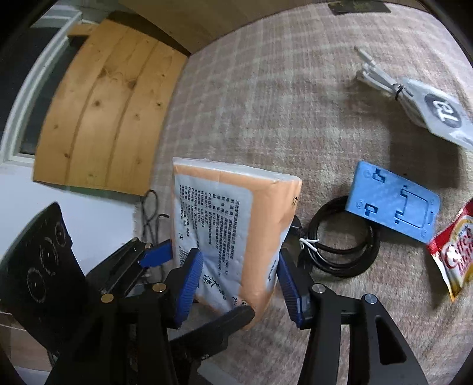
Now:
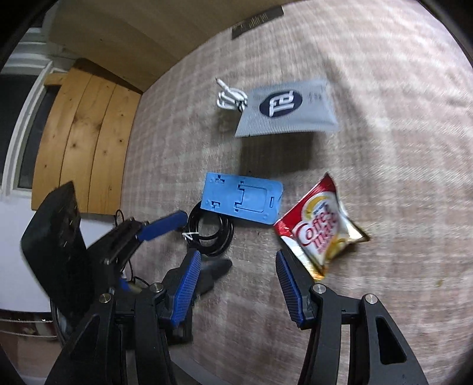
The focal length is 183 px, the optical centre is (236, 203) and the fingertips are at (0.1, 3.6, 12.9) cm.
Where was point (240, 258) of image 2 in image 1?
[378, 281]
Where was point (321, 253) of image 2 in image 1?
[462, 276]
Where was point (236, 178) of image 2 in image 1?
[397, 179]
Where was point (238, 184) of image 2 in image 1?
[400, 187]
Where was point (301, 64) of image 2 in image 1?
[433, 72]
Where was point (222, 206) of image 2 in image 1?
[380, 214]
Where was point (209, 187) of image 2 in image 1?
[363, 182]
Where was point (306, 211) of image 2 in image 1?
[454, 232]
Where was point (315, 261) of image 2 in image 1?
[455, 283]
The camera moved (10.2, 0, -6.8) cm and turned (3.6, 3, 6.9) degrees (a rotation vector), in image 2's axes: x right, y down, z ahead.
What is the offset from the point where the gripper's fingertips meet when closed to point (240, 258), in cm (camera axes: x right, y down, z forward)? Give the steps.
Same point in image 1: (378, 281)
Lens distortion: too large to triangulate
Depth ≈ 16.3 cm
Right of the camera = (x - centre x) · depth / focal length = (240 - 236) · 16.3 / 183 = 0.4 cm
Down from the camera = (y - centre y) · depth / focal length = (258 - 203) · 16.3 / 183 = 4.9 cm
From the fingertips = (right, down, depth) - fingertips = (0.4, 4.9, 16.3) - (0.1, 3.6, 12.9) = (0.3, 1.3, 3.4) cm
Between the fingers? no
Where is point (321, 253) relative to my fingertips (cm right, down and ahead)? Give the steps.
Same point in image 1: (462, 276)
Lens distortion: too large to triangulate
Depth ≈ 11.3 cm
Right of the camera ≈ 5.8 cm
Down from the camera ≈ 3.4 cm
From the fingertips = (right, down, depth) - fingertips = (5.8, 3.4, 11.3) - (0.1, 3.6, 12.9) = (5.7, -0.2, -1.6) cm
Between the fingers? no
